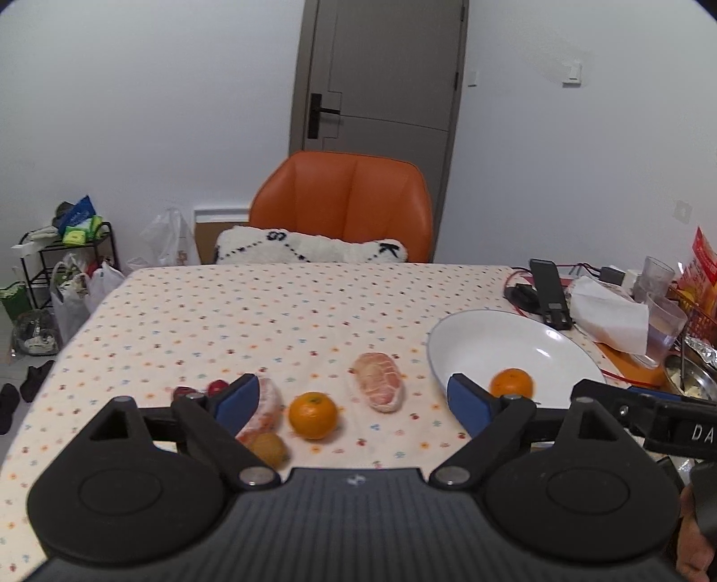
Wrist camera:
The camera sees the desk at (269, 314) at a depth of 0.40 m.
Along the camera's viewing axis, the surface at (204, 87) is 1.25 m out.
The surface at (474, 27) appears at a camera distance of 1.25 m.
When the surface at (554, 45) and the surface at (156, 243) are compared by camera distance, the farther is the surface at (156, 243).
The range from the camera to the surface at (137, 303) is 0.38 m.
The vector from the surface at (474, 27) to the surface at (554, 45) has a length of 0.67 m.
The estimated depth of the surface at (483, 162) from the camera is 1.42 m.
